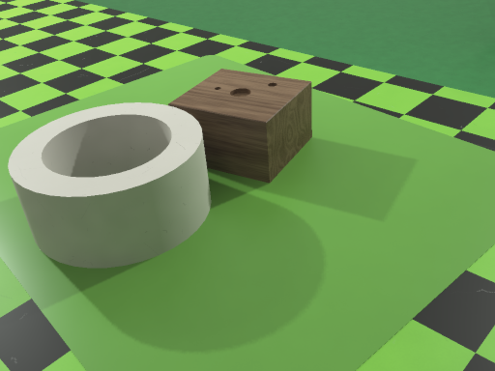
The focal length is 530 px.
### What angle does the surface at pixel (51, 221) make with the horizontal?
90 deg

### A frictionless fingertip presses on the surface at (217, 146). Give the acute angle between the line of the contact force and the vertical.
90 deg

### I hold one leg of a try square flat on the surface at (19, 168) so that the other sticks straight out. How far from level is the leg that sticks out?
90 deg

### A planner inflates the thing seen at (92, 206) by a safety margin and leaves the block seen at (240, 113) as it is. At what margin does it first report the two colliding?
7 mm

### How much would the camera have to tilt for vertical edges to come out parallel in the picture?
33 deg

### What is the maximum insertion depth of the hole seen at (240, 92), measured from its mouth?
3 mm

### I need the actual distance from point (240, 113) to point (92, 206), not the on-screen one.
117 mm

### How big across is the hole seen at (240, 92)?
15 mm

